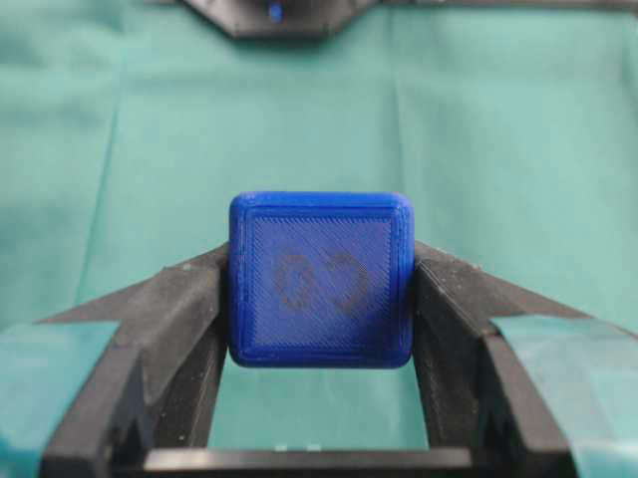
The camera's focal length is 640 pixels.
**How wide should I open the fingers to get around the blue block at (322, 261)?**
0.041 meters.

